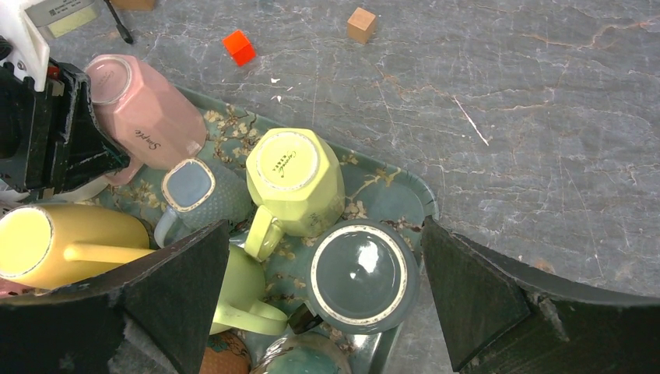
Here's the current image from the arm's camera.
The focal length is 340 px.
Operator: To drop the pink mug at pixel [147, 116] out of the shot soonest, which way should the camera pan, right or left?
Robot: right
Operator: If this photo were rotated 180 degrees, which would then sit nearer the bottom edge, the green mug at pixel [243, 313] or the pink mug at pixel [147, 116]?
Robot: the pink mug
